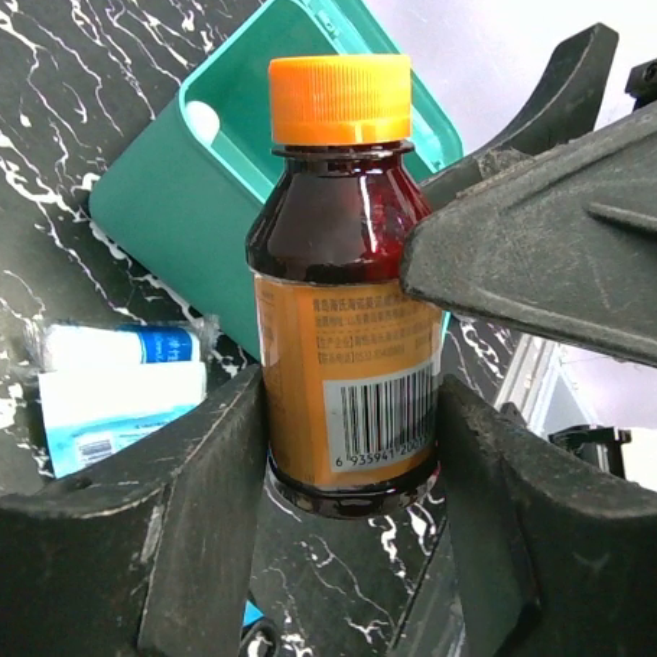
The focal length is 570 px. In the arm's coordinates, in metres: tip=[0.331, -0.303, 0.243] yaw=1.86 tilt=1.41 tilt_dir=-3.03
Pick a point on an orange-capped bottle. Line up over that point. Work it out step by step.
Orange-capped bottle: pixel (348, 345)
Where the gripper would land: (352, 386)
Gap right in the picture ≈ -0.030 m
Gap up in the picture ≈ -0.006 m, after correcting for the viewing angle (in raw pixels, the point is above the landing spot)
Picture right, in the arm's axes = (cos(yaw), sin(yaw)) = (cos(1.86), sin(1.86)) = (-0.285, 0.958)
Picture up, in the arm's axes = (-sin(yaw), cos(yaw)) = (-0.958, -0.285)
Move = gap right × picture right + gap up × picture up = -0.030 × (-0.285, 0.958) + (-0.006) × (-0.958, -0.285) = (0.014, -0.027) m
New position = tip + move = (0.331, -0.303) + (0.014, -0.027) = (0.345, -0.330) m
Distance to move = √(0.014² + (-0.027)²) = 0.030 m
Already lined up (within 0.02 m)? 0.030 ≥ 0.02, so no
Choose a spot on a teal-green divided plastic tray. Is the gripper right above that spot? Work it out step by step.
Teal-green divided plastic tray: pixel (178, 201)
Where the gripper would land: (352, 386)
Gap right in the picture ≈ 0.009 m, after correcting for the viewing angle (in raw pixels, the point is left of the landing spot)
Gap up in the picture ≈ 0.140 m
Picture right, in the arm's axes = (cos(yaw), sin(yaw)) = (cos(1.86), sin(1.86)) = (-0.285, 0.958)
Picture up, in the arm's axes = (-sin(yaw), cos(yaw)) = (-0.958, -0.285)
Move = gap right × picture right + gap up × picture up = 0.009 × (-0.285, 0.958) + 0.140 × (-0.958, -0.285) = (-0.137, -0.031) m
New position = tip + move = (0.331, -0.303) + (-0.137, -0.031) = (0.194, -0.334) m
Distance to move = √((-0.137)² + (-0.031)²) = 0.140 m
Lined up (within 0.02 m)? 0.140 ≥ 0.02, so no
